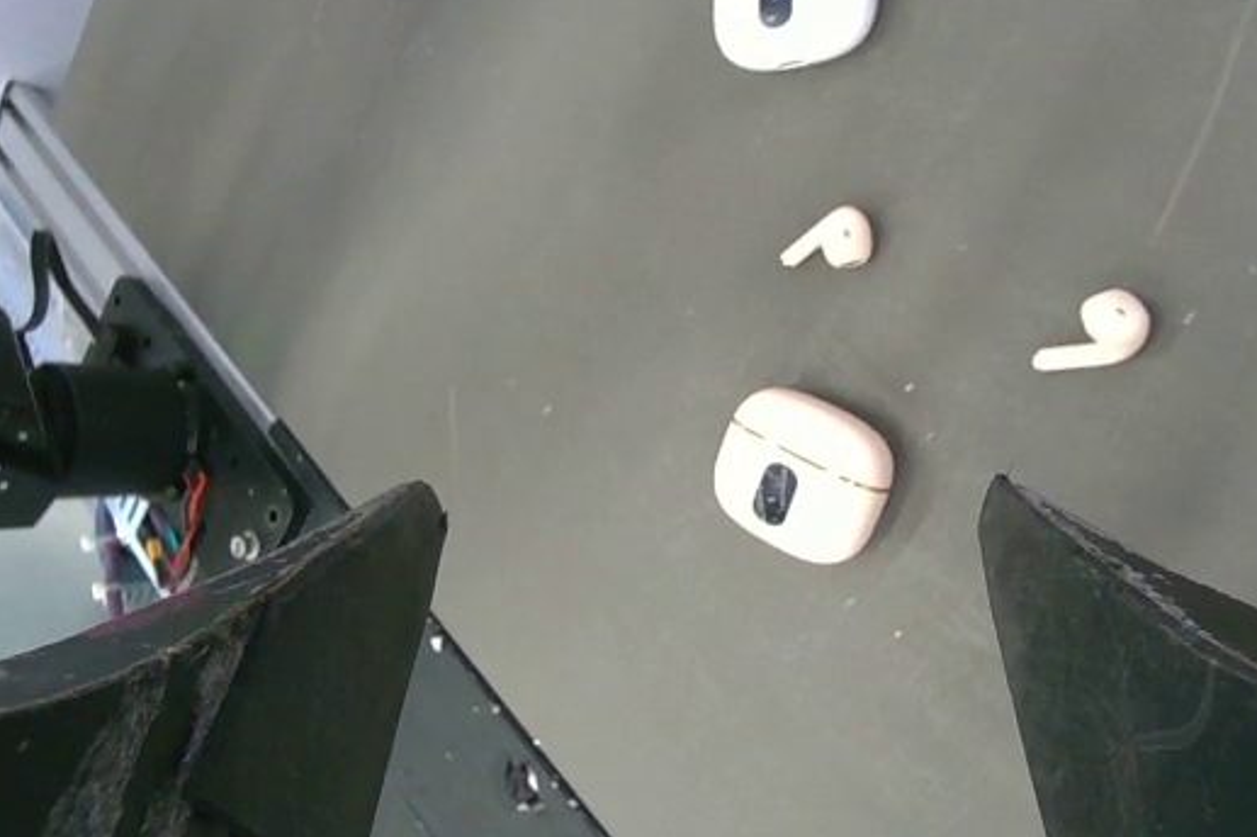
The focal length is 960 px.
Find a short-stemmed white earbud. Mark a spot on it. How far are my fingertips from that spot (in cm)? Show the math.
Where the fingertips would meet: pixel (710, 509), depth ≈ 14.9 cm
Short-stemmed white earbud: pixel (1114, 317), depth ≈ 24.5 cm
Ahead = object depth - fingertip depth = 24.5 - 14.9 = 9.6 cm
Right of the fingertips ≈ 10.2 cm
Down from the fingertips ≈ -3.6 cm
Distance = √(ahead² + right² + down²) = √(9.6² + 10.2² + (-3.6)²) = 14.5 cm
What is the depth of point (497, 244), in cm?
37.5
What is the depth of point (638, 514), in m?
0.333
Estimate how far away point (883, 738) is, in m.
0.283
